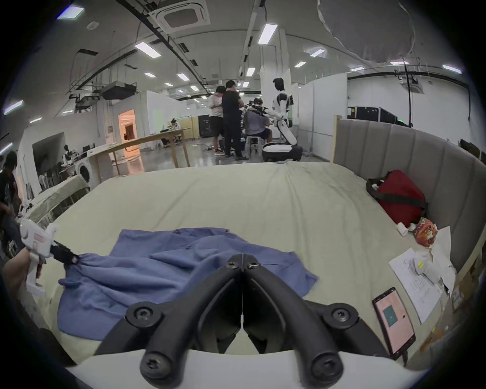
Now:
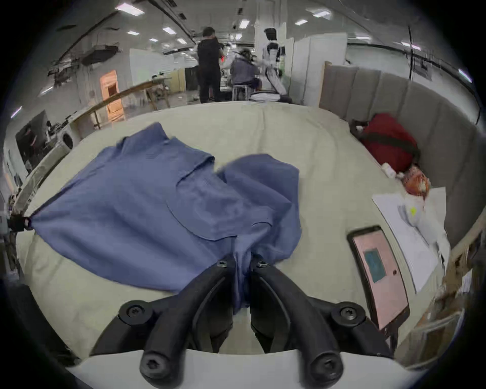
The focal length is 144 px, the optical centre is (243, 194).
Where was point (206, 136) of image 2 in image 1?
[251, 219]
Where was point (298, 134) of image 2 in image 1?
[328, 209]
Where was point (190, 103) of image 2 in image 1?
[205, 152]
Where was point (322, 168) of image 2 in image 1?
[353, 247]
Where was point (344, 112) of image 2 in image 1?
[359, 167]
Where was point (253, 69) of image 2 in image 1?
[264, 120]
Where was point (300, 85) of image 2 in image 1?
[308, 132]
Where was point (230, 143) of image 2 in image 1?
[277, 229]
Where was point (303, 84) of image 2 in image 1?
[311, 131]
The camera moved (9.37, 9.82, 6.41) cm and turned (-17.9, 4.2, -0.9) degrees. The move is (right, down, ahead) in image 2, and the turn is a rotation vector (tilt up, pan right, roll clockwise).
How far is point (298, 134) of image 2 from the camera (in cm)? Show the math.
In image 1: (328, 209)
Lens distortion: too large to triangulate
Estimated depth ~ 39.0 cm
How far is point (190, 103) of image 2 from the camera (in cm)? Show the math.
In image 1: (205, 152)
Lens distortion: too large to triangulate
Estimated depth ~ 325.5 cm
